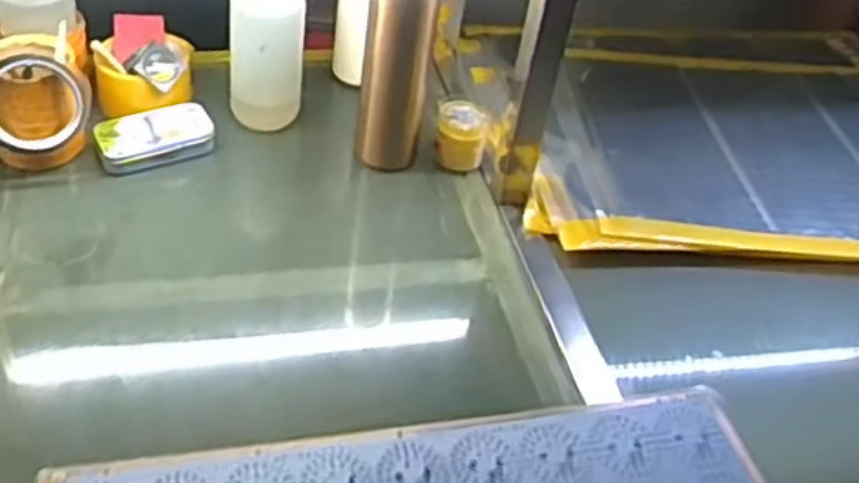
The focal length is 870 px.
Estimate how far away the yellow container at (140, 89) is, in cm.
90.0
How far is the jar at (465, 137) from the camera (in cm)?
86.9
